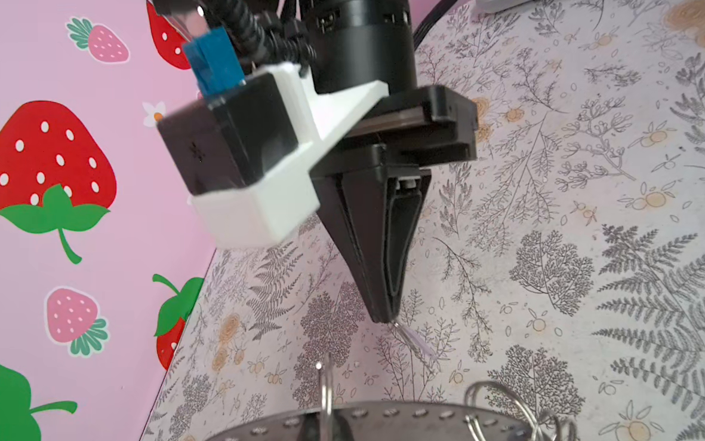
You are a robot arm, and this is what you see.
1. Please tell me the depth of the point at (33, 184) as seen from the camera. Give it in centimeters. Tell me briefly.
Seen from the camera, the point at (33, 184) lies at a depth of 52.6 centimeters.
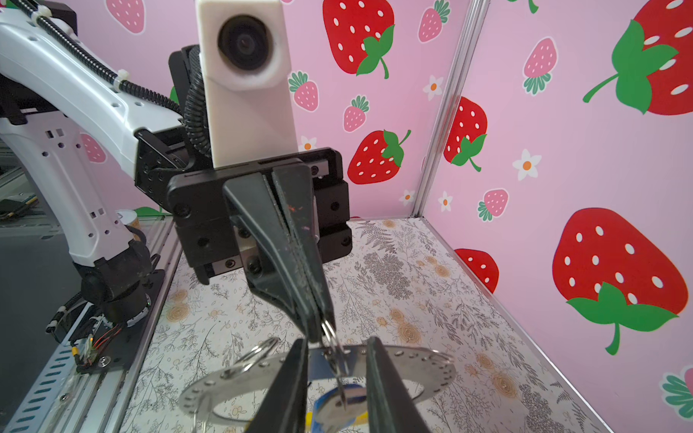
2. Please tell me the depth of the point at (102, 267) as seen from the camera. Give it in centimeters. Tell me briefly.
Seen from the camera, the point at (102, 267) lies at a depth of 37.1 centimeters.
